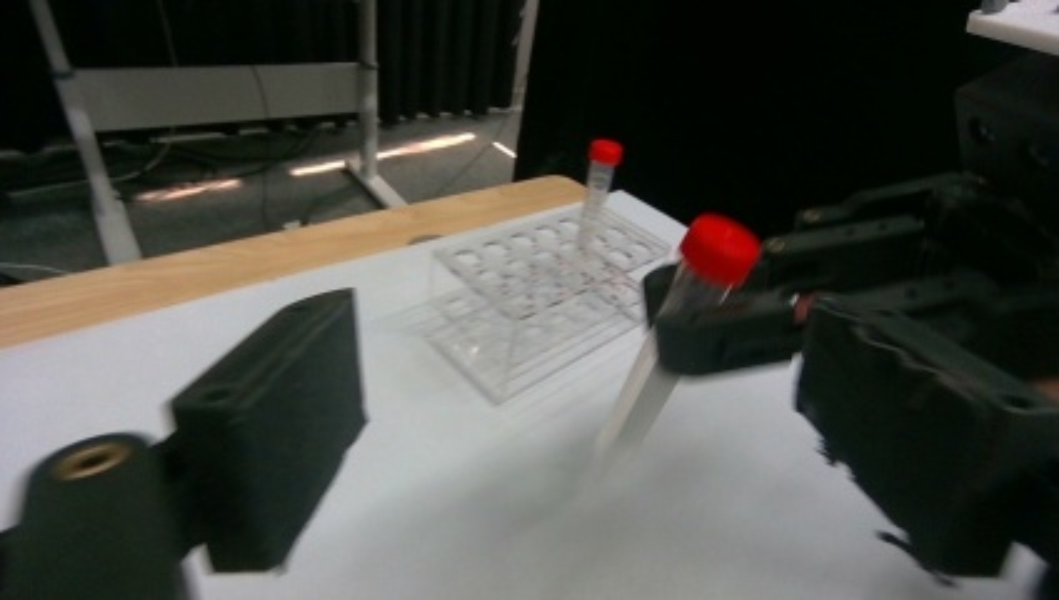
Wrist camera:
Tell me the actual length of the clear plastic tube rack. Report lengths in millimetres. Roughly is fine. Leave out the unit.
172

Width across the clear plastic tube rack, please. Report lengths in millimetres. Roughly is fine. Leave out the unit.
105

